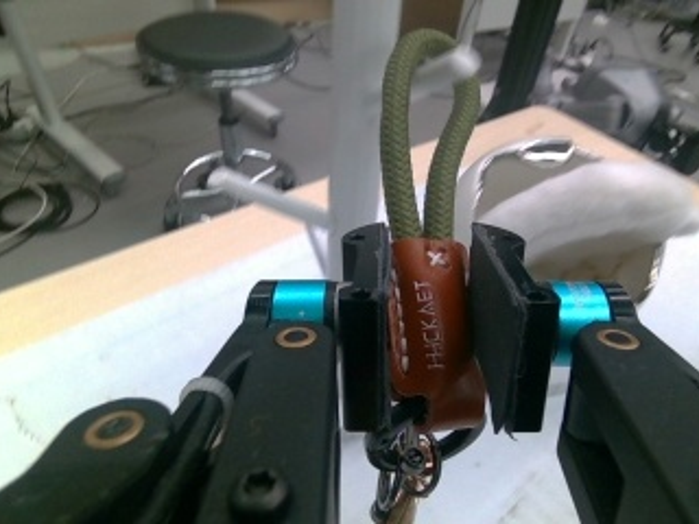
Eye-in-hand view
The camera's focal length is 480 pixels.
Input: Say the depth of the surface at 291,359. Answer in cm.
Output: I'd estimate 6.9 centimetres.
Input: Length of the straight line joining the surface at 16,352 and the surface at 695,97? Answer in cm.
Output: approx 297.9 centimetres
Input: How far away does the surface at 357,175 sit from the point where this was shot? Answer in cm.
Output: The surface at 357,175 sits about 17.6 centimetres away.
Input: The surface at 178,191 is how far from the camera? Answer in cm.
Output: That's 136.6 centimetres.
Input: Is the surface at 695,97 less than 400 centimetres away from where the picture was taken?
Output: Yes
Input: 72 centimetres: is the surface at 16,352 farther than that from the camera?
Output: No
